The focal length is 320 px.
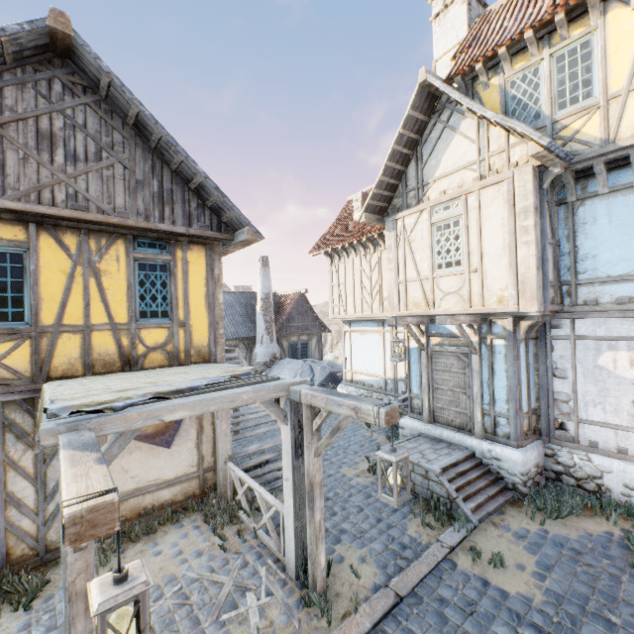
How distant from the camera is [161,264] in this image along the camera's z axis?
21.9ft

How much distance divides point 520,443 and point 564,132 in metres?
6.65

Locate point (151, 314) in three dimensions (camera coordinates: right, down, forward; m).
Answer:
(-3.42, -0.05, 6.53)

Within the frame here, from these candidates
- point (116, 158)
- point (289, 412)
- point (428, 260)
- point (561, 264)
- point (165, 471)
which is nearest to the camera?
point (289, 412)

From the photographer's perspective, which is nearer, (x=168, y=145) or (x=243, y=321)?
(x=168, y=145)

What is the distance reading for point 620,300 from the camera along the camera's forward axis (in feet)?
20.7

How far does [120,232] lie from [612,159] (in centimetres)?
967

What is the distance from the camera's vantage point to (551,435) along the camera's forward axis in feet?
23.8

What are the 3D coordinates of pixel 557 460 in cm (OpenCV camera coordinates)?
(534, 318, 704)

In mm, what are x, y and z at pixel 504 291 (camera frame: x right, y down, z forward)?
(4129, -556, 6973)

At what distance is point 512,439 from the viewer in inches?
278

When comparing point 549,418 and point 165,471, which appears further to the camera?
point 549,418

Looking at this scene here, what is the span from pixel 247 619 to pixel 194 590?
3.34 ft

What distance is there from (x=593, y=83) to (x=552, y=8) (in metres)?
1.73

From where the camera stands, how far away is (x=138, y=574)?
198cm

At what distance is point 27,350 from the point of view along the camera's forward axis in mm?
5316

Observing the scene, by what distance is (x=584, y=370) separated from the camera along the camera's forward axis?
6.80 meters

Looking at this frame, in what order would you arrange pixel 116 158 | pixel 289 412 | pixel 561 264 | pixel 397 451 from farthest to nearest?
1. pixel 561 264
2. pixel 116 158
3. pixel 289 412
4. pixel 397 451

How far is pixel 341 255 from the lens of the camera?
13414mm

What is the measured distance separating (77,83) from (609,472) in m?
12.5

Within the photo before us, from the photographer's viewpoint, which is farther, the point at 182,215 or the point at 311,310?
the point at 311,310

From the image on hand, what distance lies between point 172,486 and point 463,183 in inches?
383

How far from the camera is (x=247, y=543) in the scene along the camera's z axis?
18.8ft
